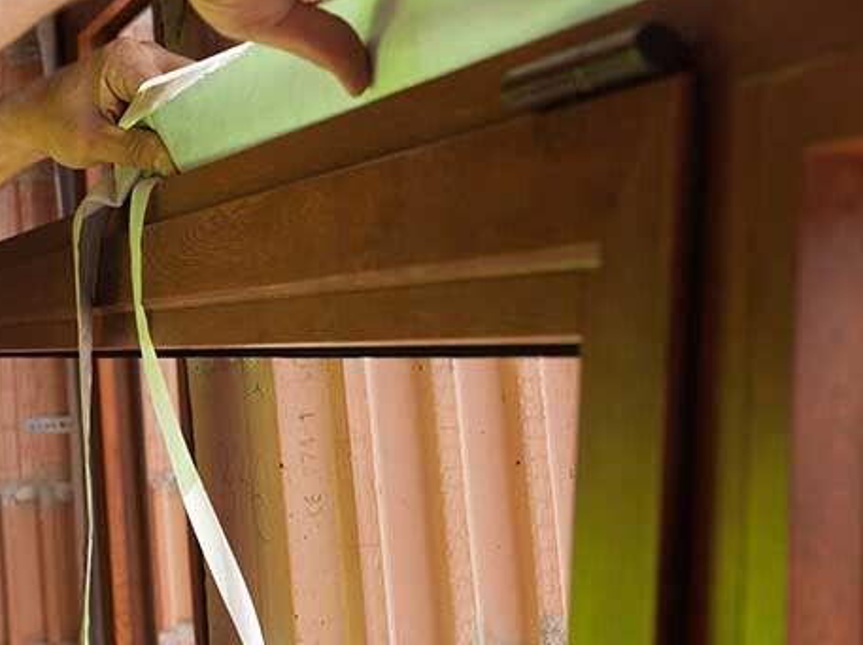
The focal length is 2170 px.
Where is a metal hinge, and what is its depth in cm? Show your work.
Pixel: (595, 66)
Edge pixels: (503, 95), (682, 42)
Apparent size = √((682 − 503)² + (95 − 42)²) = 187 px
Actual size ≈ 8.5 cm
Distance from the camera = focal length × actual size ÷ apparent size = 2170 × 8.5 ÷ 187 = 98.6 cm
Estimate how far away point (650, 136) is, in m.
0.957
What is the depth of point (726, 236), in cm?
93.1
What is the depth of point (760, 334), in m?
0.913
